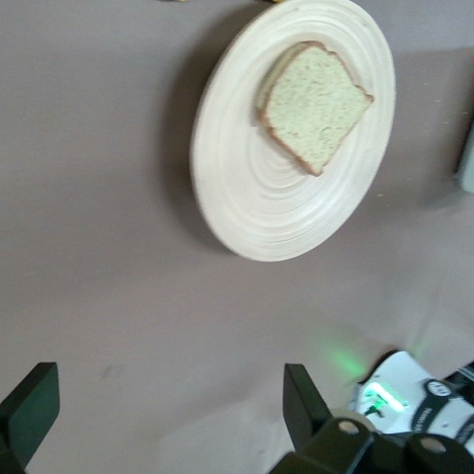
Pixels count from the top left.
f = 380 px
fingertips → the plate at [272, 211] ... 14.0 inches.
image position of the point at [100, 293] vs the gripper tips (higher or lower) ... Higher.
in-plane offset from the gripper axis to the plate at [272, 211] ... Right: 4.3 inches, then up: 2.8 inches.
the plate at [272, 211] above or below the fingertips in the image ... Above.
